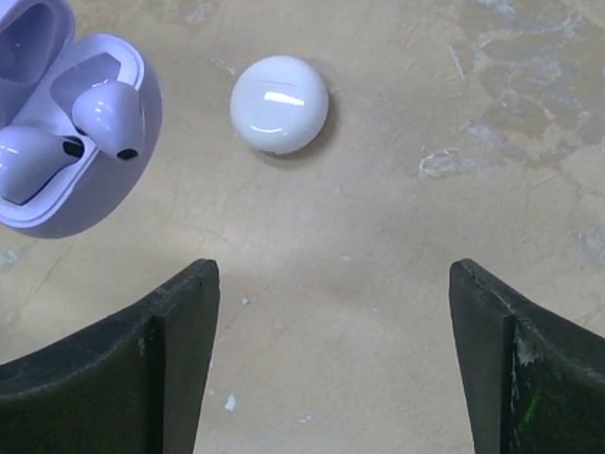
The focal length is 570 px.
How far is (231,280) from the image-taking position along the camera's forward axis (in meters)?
0.284

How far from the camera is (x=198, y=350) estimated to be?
0.129m

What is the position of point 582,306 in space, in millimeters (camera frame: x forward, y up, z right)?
(236, -34, 121)

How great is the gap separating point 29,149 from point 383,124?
18.8cm

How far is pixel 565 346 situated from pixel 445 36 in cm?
22.3

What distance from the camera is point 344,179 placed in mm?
277

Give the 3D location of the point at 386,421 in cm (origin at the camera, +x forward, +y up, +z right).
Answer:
(25.1, -8.6, 3.8)

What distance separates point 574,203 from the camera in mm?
244

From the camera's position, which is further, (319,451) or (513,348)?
(319,451)

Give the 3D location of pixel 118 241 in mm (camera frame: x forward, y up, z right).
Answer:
(306, -8, -97)

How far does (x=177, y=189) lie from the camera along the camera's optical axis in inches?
11.88

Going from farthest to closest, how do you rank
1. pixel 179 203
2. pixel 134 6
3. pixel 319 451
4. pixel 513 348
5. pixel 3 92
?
pixel 134 6, pixel 179 203, pixel 319 451, pixel 3 92, pixel 513 348

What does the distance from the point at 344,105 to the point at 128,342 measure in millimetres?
212

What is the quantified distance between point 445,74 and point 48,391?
246 millimetres

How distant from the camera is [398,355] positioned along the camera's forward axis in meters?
0.255

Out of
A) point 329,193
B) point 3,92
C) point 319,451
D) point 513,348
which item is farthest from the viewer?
point 329,193

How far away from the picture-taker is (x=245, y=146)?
0.295 m

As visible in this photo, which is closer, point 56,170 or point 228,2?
point 56,170

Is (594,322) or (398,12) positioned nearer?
(594,322)

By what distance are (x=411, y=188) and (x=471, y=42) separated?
3.10 inches

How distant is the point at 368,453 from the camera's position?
25.1 centimetres

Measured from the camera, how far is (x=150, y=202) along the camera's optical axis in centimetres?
30.5
